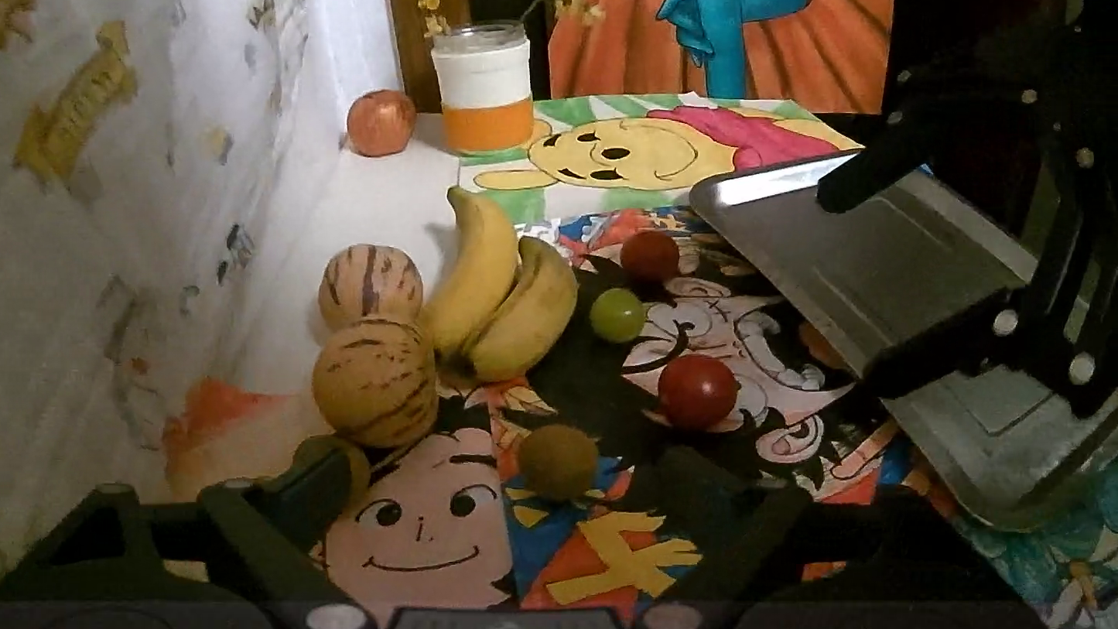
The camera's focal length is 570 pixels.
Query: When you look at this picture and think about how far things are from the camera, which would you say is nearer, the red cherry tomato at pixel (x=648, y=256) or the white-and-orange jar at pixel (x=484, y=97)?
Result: the red cherry tomato
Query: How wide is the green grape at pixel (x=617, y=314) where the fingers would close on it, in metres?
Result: 0.026 m
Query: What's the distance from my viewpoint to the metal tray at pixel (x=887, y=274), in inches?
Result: 11.3 in
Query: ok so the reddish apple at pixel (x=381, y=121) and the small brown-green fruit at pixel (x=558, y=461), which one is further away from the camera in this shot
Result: the reddish apple
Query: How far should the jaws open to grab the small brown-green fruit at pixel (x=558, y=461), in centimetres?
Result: 2.9 cm
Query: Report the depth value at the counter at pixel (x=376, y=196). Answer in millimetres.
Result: 437 mm
